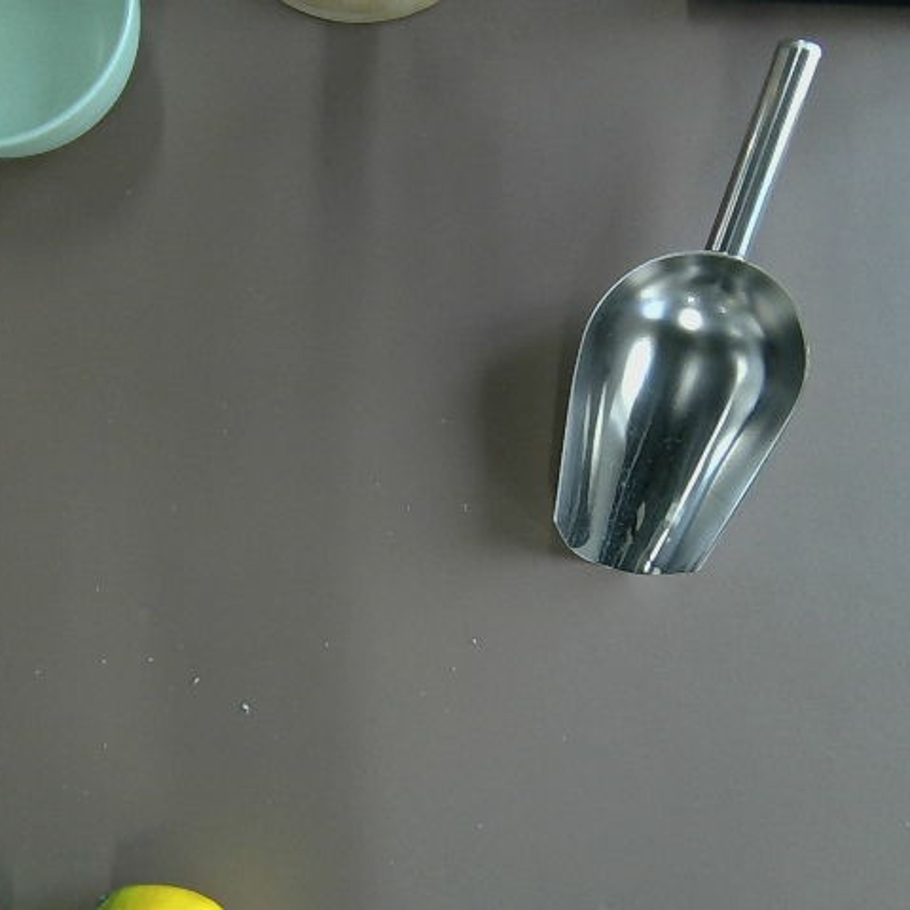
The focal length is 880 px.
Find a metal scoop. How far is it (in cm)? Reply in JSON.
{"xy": [691, 364], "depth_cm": 39.8}
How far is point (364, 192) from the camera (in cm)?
42.6
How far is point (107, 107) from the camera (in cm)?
40.0
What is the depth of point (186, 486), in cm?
42.2
